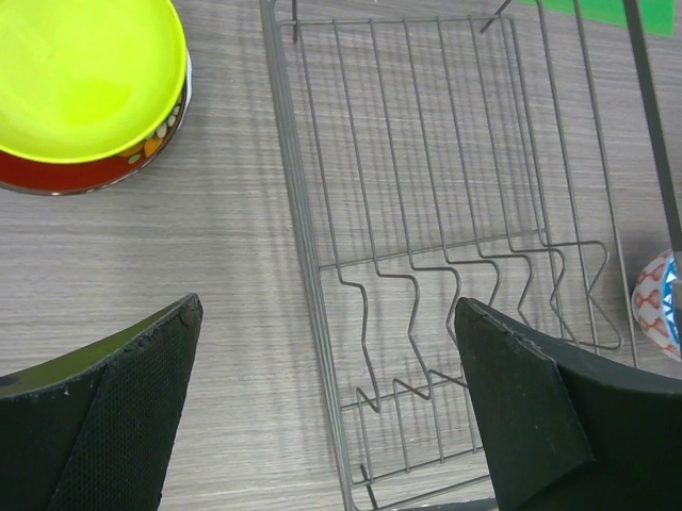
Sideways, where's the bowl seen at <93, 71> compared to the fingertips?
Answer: Close to 16.7 centimetres left.
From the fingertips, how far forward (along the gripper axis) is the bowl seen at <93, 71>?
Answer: The bowl seen at <93, 71>: 20.1 centimetres.
